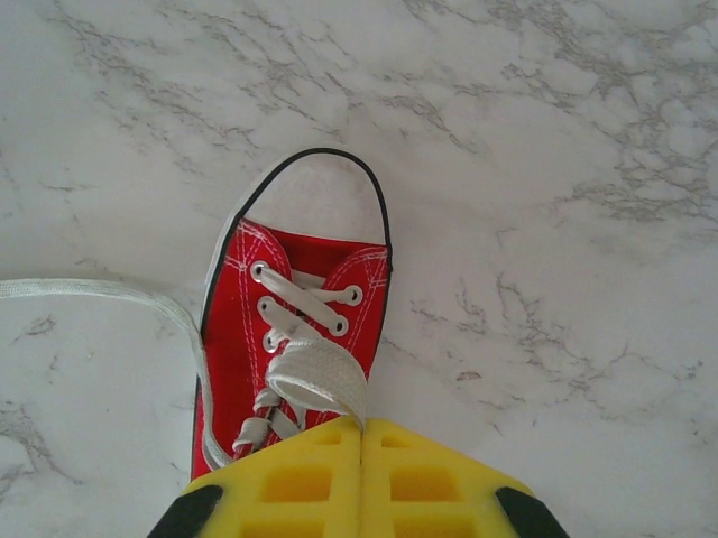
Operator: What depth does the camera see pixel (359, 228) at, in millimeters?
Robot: 205 mm
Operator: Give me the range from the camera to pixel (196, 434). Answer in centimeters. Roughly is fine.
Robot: 19 cm
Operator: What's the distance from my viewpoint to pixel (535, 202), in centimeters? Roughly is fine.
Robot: 27 cm
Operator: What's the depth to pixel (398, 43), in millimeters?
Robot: 270 mm
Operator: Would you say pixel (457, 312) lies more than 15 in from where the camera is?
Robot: No
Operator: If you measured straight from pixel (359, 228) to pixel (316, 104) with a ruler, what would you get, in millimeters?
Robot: 95 mm
